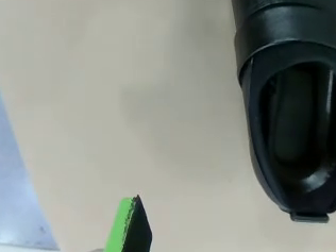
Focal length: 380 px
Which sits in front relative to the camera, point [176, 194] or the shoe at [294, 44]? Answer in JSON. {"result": "shoe at [294, 44]"}
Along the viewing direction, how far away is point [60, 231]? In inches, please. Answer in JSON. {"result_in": 15.9}
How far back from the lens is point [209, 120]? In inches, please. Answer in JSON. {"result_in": 12.3}
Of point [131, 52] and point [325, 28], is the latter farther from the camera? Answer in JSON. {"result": false}
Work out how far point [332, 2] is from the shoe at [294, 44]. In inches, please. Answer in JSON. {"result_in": 1.7}
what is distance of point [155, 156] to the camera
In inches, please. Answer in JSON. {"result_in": 13.3}
